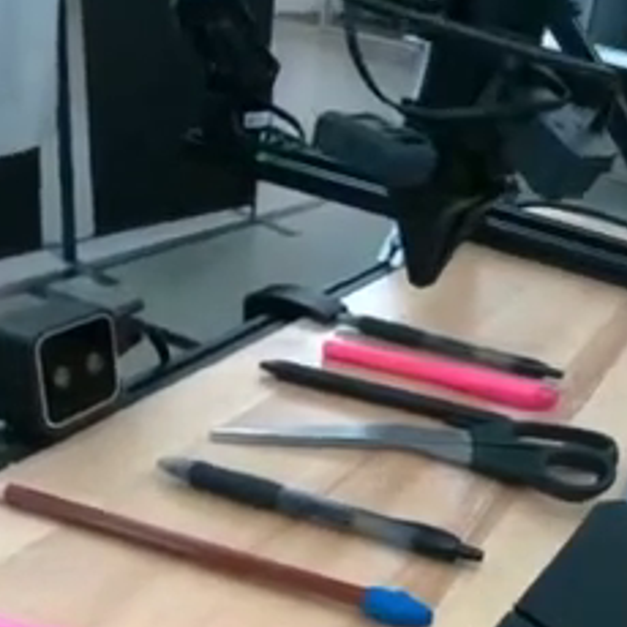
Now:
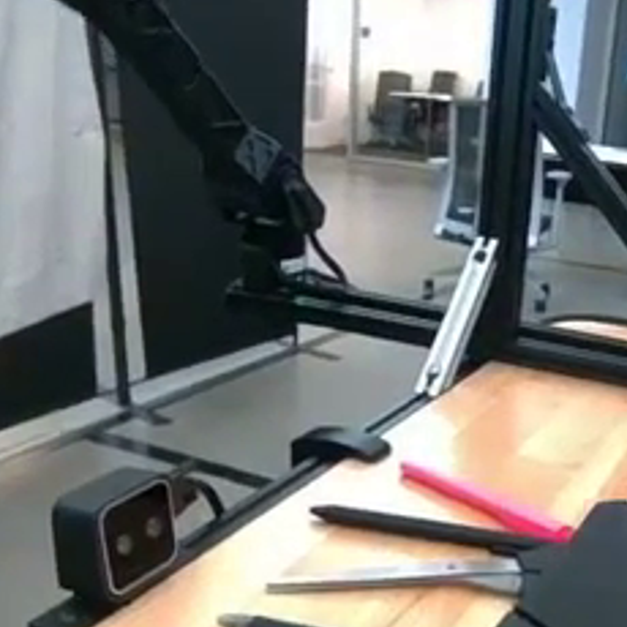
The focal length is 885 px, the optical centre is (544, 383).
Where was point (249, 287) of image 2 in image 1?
[207, 137]
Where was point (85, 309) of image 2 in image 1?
[32, 156]
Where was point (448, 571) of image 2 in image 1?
[400, 436]
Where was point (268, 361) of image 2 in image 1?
[223, 230]
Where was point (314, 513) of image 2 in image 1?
[264, 368]
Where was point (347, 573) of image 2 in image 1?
[295, 429]
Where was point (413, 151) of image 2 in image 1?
[387, 26]
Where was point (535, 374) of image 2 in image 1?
[501, 256]
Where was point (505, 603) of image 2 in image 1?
[458, 475]
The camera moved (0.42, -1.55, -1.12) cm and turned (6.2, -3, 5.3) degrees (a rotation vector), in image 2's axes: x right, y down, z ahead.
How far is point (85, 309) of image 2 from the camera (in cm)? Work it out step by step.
Match in image 1: (32, 156)
Lens distortion: too large to triangulate
Depth by eye ≈ 237.7 cm
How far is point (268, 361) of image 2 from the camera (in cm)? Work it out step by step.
Match in image 1: (223, 230)
Lens distortion: small
Without the rotation = (223, 230) rotated by (-6.2, 3, -5.3) degrees = (270, 356)
Shift in y = 356 − 361 = -5 px, too small to triangulate
Depth by eye ≈ 309.0 cm
